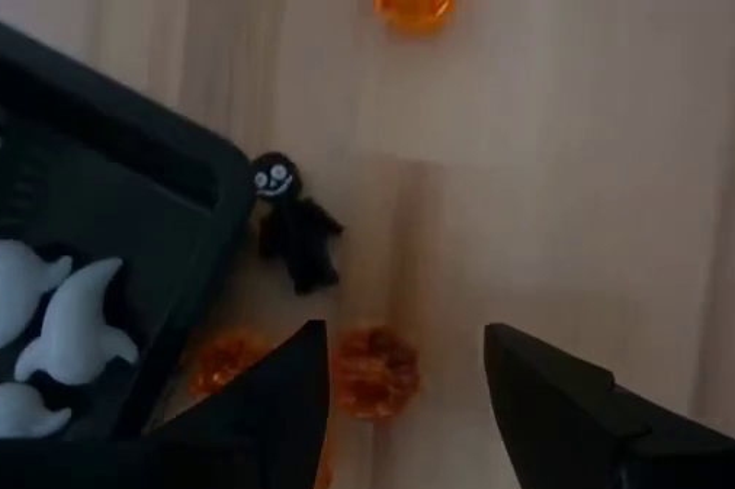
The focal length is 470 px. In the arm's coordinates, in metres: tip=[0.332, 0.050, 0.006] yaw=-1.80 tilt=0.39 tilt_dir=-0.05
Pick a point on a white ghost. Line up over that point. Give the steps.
White ghost: pixel (6, 276)
Where the gripper would land: (419, 341)
Gap right in the picture: about -0.099 m
Gap up in the picture: about 0.017 m
Picture right, in the arm's axes = (cos(yaw), sin(yaw)) = (cos(-1.80), sin(-1.80)) = (-0.227, -0.974)
Picture up, in the arm's axes = (-sin(yaw), cos(yaw)) = (0.974, -0.227)
Move = gap right * picture right + gap up * picture up = -0.099 * (-0.227, -0.974) + 0.017 * (0.974, -0.227) = (0.039, 0.093) m
Target = tip + move = (0.332, 0.050) + (0.039, 0.093) = (0.371, 0.143) m
Length of the move = sqrt(0.039^2 + 0.093^2) = 0.101 m
Lined up to begin with (within 0.02 m)? 0.101 >= 0.02, so no
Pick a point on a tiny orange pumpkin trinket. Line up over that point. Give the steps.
Tiny orange pumpkin trinket: pixel (378, 382)
Where the gripper would land: (419, 341)
Gap right in the picture: about -0.011 m
Gap up in the picture: about -0.011 m
Picture right, in the arm's axes = (cos(yaw), sin(yaw)) = (cos(-1.80), sin(-1.80)) = (-0.227, -0.974)
Picture up, in the arm's axes = (-sin(yaw), cos(yaw)) = (0.974, -0.227)
Move = gap right * picture right + gap up * picture up = -0.011 * (-0.227, -0.974) + (-0.011) * (0.974, -0.227) = (-0.008, 0.013) m
Target = tip + move = (0.332, 0.050) + (-0.008, 0.013) = (0.324, 0.063) m
Length of the move = sqrt((-0.008)^2 + 0.013^2) = 0.015 m
Lined up to begin with (within 0.02 m)? 0.015 < 0.02, so yes
